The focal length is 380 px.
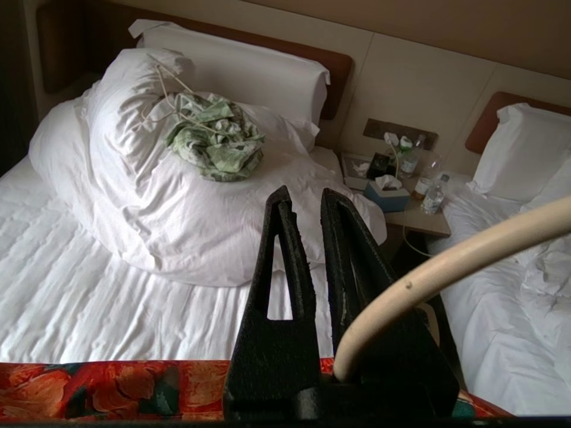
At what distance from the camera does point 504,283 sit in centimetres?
132.6

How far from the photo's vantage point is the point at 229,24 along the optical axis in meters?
1.49

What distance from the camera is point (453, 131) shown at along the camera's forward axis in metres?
1.80

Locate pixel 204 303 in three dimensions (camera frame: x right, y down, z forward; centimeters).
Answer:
(-21.7, 24.0, 102.5)

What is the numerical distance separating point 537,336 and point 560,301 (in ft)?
0.44

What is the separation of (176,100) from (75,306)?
596 mm

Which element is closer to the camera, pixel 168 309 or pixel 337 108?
pixel 168 309

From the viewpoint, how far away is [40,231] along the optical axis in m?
1.09

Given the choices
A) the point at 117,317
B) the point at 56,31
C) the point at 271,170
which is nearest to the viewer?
the point at 117,317

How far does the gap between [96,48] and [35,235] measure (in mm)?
881

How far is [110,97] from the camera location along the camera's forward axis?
3.459 feet

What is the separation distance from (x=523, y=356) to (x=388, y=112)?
3.627 ft

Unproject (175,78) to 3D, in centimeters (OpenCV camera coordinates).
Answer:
(-32.3, -39.8, 112.1)

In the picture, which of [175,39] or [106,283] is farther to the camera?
[175,39]

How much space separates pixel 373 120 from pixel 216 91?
73.8 centimetres

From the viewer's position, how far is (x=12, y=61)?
1758 mm

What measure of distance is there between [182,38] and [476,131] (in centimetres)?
133.9

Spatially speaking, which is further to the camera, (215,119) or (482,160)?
(482,160)

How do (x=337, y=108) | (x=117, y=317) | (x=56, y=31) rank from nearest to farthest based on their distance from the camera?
(x=117, y=317) → (x=56, y=31) → (x=337, y=108)

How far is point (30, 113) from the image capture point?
1.91 metres

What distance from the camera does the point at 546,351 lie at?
1.12m

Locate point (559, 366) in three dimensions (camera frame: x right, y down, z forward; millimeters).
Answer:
(763, 425, 1064)

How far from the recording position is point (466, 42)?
1.54m
